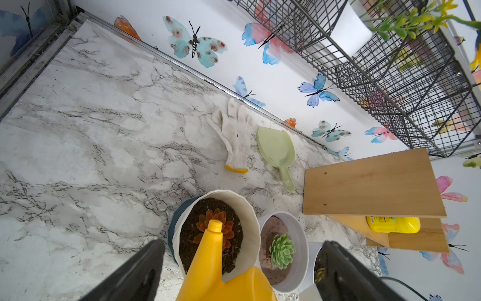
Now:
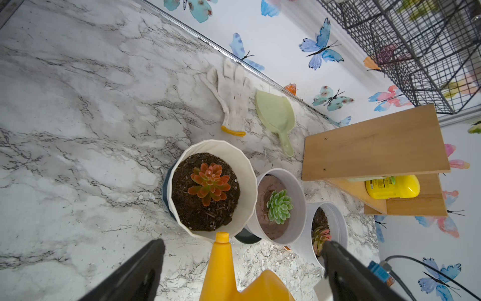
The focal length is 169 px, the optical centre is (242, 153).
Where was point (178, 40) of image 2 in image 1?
[186, 84]
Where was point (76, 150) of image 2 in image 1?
[87, 197]
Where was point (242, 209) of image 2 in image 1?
[246, 255]
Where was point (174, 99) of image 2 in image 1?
[181, 140]
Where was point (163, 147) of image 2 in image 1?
[170, 188]
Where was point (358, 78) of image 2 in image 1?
[354, 114]
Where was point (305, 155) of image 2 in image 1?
[305, 188]
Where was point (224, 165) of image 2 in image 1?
[228, 209]
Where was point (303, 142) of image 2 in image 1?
[303, 174]
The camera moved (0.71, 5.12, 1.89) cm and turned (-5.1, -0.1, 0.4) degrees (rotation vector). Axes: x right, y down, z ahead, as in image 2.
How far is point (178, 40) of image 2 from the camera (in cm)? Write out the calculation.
Match in image 1: (186, 84)
Lens distortion: small, but non-square pixels can throw off triangulation
Depth by eye ≈ 41.9 cm
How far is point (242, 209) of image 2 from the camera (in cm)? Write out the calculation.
Match in image 1: (246, 255)
Lens distortion: small, but non-square pixels can throw off triangulation
Depth by eye ≈ 29.0 cm
